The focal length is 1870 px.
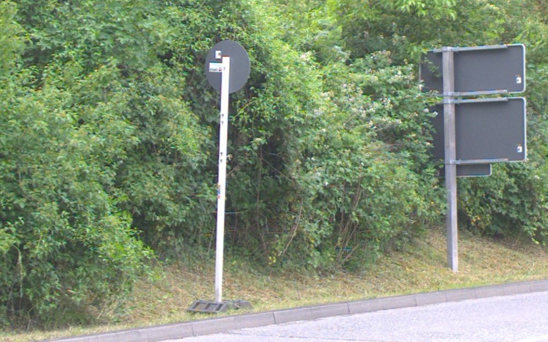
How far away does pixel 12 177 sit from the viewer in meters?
18.4

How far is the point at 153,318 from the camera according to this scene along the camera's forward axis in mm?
20311

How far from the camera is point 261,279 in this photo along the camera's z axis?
24394 millimetres

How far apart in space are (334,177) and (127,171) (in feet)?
13.8

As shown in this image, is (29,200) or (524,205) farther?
(524,205)

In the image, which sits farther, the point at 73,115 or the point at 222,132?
the point at 222,132

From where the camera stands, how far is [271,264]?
25351mm

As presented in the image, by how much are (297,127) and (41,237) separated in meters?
6.28

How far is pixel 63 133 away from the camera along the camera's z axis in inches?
712

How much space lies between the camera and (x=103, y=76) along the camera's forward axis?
19.6 m

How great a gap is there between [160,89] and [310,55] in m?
3.13

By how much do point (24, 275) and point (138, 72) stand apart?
4555 mm

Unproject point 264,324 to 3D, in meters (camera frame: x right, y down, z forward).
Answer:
(-0.10, 1.63, 20.05)

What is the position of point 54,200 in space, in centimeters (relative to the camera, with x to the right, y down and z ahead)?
(-213, 28, 1817)

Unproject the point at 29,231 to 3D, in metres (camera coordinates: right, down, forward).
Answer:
(-2.41, 0.59, 18.32)

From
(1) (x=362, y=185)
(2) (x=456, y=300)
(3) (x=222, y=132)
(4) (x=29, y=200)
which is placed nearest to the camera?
(4) (x=29, y=200)

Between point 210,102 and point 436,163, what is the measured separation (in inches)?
290

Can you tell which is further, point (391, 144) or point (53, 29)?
point (391, 144)

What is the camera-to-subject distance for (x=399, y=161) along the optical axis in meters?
26.9

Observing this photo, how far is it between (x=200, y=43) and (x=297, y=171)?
2838mm

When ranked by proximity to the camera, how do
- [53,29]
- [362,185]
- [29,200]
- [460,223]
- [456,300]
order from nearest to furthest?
[29,200] < [53,29] < [456,300] < [362,185] < [460,223]

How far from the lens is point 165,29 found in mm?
20888

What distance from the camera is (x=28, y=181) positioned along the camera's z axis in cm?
1853
